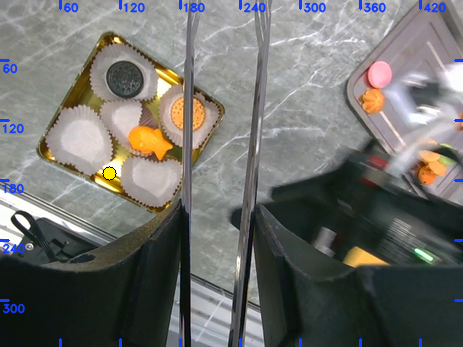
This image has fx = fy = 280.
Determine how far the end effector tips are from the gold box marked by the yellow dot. 0.282m
